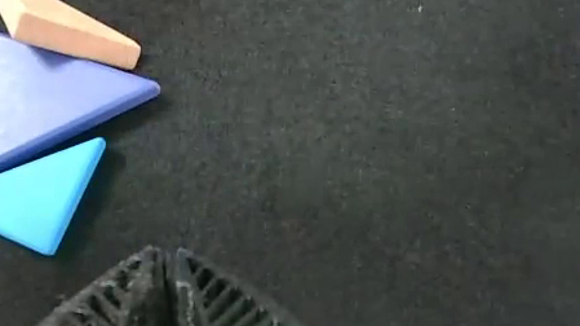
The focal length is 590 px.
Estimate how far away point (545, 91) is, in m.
0.171
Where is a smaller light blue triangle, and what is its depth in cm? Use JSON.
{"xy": [26, 203], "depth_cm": 16.0}
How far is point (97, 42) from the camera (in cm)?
16.5
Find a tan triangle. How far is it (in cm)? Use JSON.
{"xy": [40, 20], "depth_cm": 15.4}
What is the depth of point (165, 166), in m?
0.169
